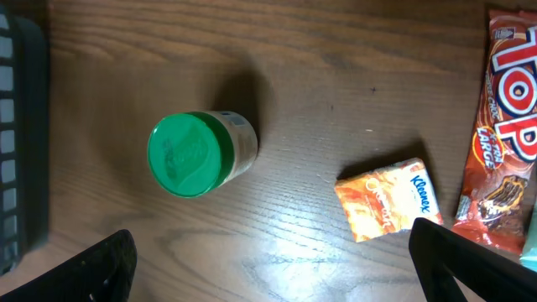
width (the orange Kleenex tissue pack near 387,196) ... 6.9 centimeters
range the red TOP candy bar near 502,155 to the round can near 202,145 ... 21.5 centimeters
